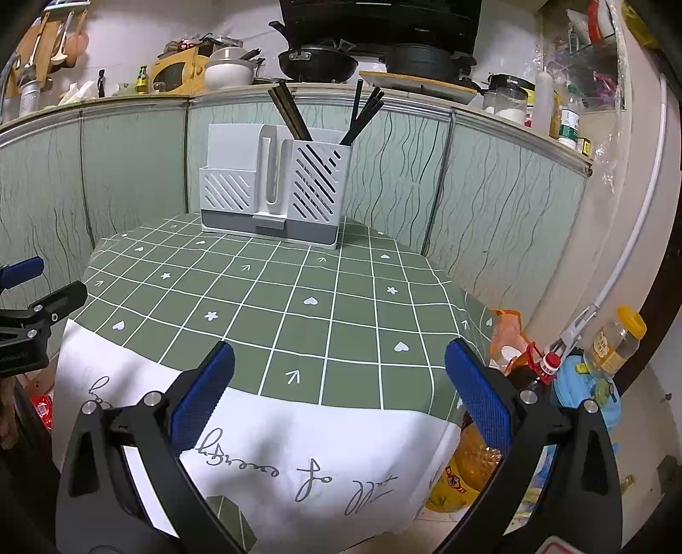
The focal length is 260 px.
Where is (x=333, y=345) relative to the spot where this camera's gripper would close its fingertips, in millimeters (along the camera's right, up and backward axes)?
(-6, -32, -110)

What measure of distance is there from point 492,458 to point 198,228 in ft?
2.136

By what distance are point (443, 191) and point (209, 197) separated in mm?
545

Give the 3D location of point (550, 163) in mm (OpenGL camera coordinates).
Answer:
(566, 290, -480)

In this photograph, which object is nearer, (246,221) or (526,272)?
(246,221)

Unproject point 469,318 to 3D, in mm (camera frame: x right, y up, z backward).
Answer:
(172, -61, -311)

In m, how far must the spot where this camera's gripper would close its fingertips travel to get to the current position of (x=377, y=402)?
0.094

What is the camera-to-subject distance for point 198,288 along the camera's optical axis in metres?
0.276

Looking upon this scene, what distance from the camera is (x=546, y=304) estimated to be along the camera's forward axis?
622 mm

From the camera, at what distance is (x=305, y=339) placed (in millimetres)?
241

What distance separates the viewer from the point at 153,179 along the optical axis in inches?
28.05

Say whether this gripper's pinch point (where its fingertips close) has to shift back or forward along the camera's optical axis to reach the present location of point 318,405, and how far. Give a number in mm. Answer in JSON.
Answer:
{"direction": "forward", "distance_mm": 53}

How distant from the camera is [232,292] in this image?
0.281 meters

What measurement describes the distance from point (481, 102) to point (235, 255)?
1.160 meters

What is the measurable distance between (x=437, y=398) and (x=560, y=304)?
2.140 ft

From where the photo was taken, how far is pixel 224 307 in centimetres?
25.7

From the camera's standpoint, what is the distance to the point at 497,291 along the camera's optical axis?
686mm

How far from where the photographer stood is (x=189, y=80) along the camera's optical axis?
818mm

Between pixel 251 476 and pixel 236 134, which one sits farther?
pixel 236 134

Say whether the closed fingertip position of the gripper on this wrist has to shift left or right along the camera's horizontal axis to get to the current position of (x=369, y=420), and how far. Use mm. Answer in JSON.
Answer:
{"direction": "right", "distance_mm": 22}

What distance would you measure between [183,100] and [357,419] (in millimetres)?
1079

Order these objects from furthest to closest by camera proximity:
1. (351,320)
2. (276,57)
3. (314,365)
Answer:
(276,57), (351,320), (314,365)

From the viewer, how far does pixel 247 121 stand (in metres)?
0.695

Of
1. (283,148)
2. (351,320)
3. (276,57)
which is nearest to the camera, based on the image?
(351,320)

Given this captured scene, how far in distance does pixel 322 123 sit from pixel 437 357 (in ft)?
2.165

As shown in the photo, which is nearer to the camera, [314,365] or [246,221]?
[314,365]

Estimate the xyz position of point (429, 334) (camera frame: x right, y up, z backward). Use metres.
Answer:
(0.099, -0.067, -0.268)
